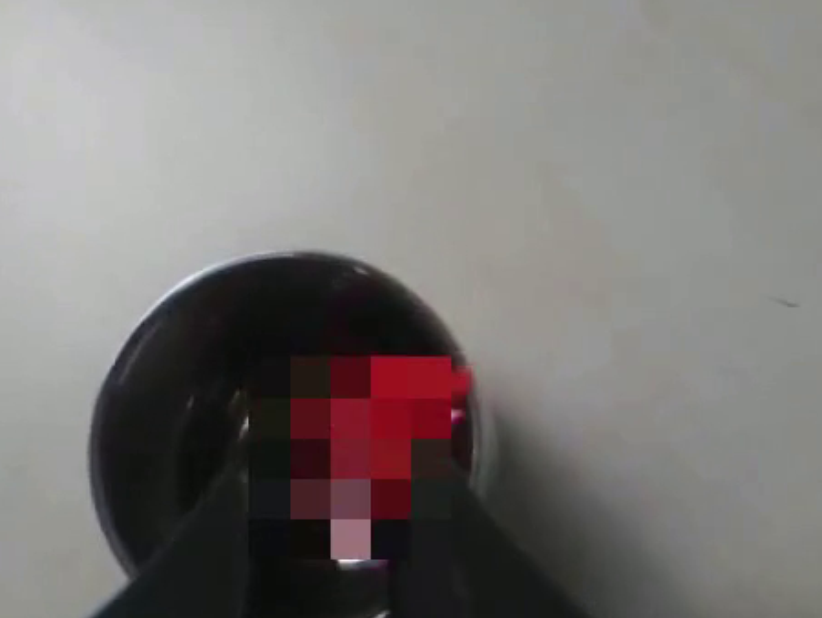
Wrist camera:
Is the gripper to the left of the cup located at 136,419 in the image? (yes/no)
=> No
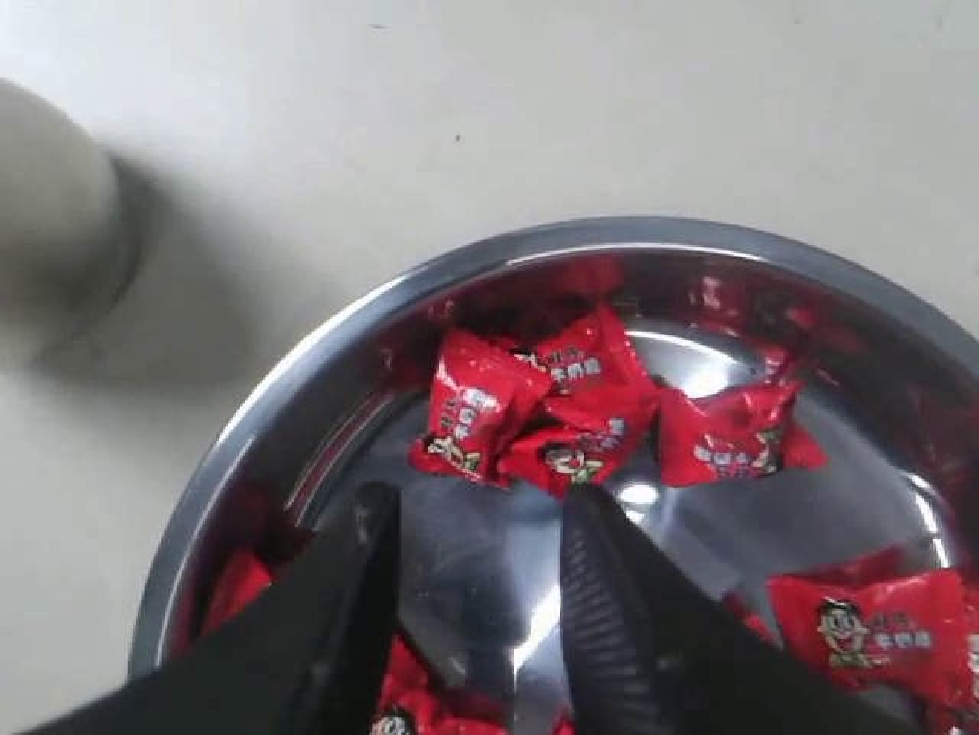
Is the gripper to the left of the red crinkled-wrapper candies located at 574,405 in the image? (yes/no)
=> Yes
